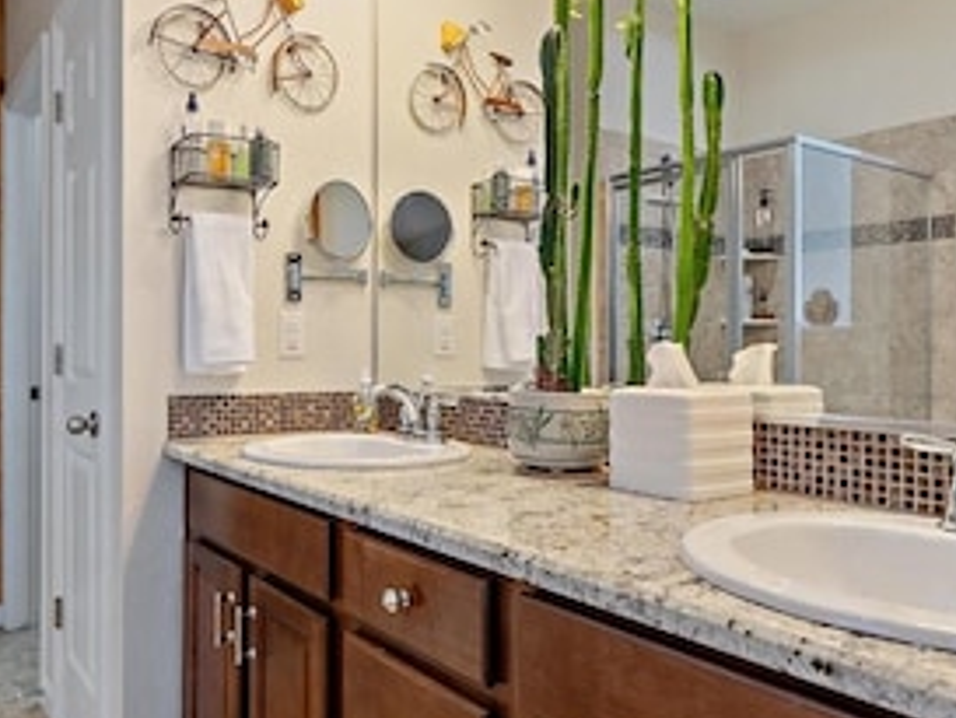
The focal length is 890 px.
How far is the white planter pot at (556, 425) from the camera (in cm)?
150.6
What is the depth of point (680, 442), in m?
1.271
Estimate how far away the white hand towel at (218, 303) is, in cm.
195.7
